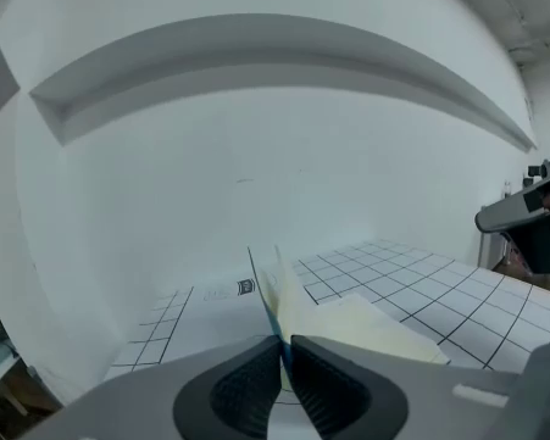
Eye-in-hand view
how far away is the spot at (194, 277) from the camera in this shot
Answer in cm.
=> Estimated at 53 cm.
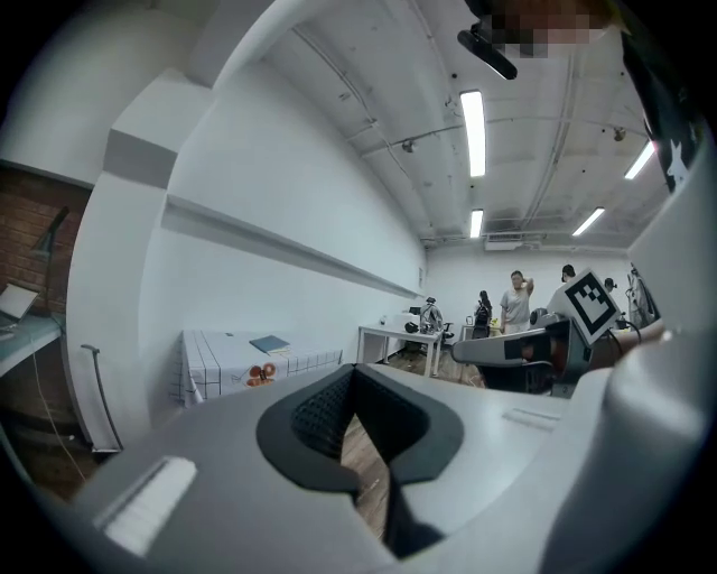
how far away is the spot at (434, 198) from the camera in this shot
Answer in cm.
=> Estimated at 306 cm.
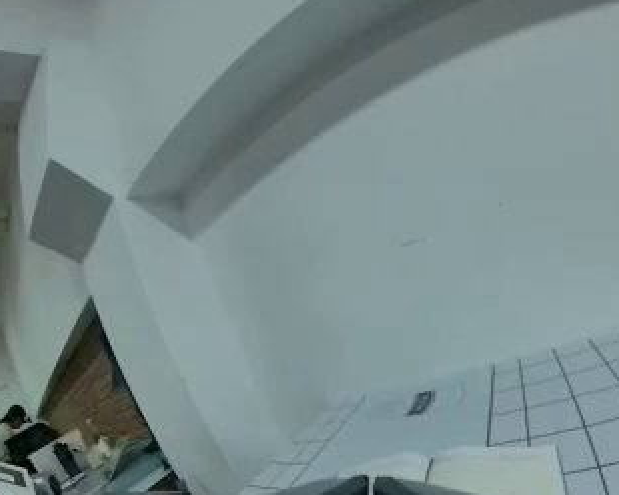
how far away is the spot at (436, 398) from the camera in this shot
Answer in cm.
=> Estimated at 45 cm.
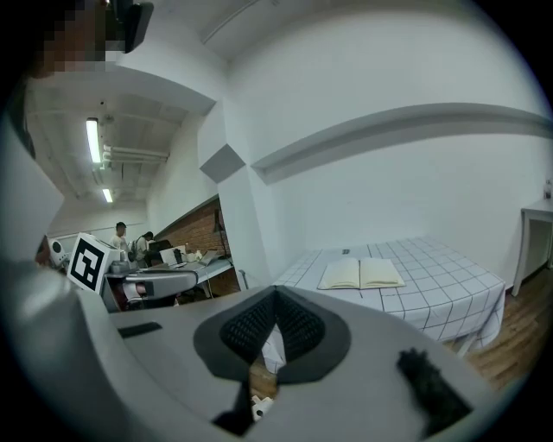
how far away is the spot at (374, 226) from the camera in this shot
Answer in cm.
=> Estimated at 70 cm.
